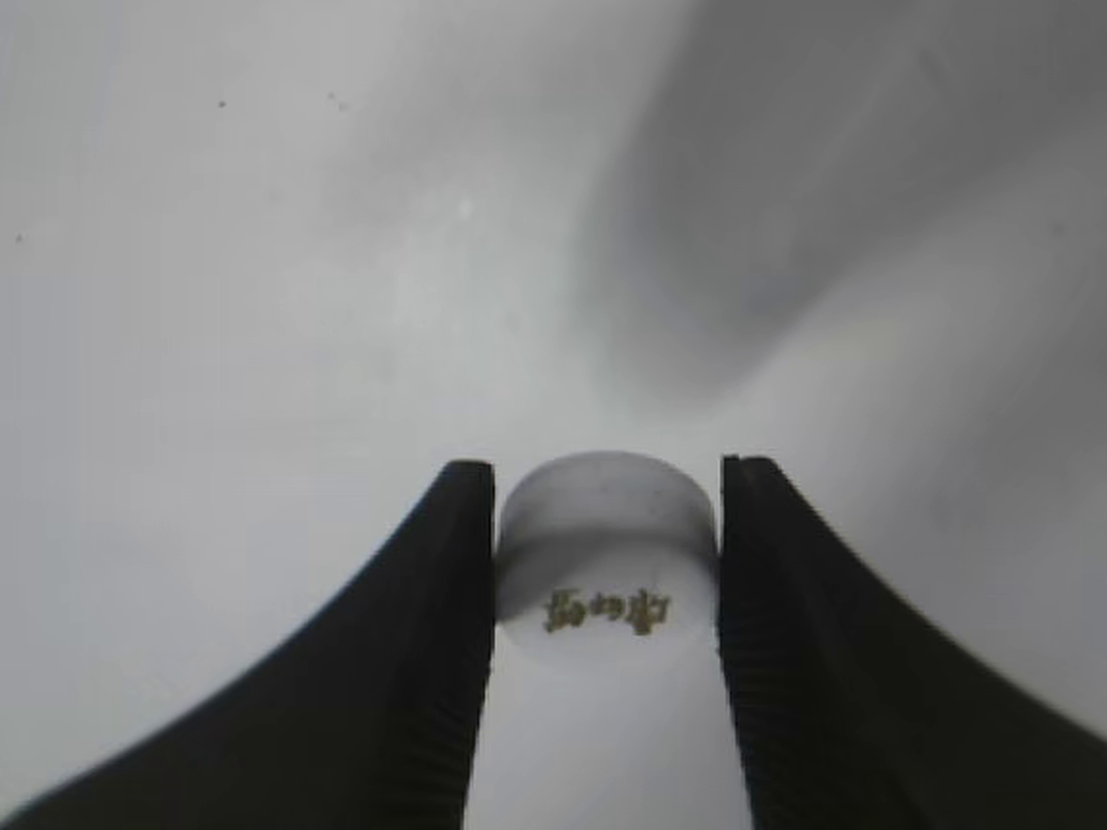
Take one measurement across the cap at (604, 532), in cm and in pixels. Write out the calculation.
Real span ≈ 2.6 cm
Edges: (601, 451), (610, 657)
Apparent span = √((610 − 601)² + (657 − 451)²) = 206 px
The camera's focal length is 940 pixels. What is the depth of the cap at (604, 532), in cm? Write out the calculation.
Depth = focal length × real span ÷ apparent span = 940 × 2.6 ÷ 206 = 11.9 cm
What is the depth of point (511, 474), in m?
0.174
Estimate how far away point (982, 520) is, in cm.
16.7
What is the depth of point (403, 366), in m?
0.165
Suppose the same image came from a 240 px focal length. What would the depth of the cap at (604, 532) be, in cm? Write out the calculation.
Depth = focal length × real span ÷ apparent span = 240 × 2.6 ÷ 206 = 3.0 cm
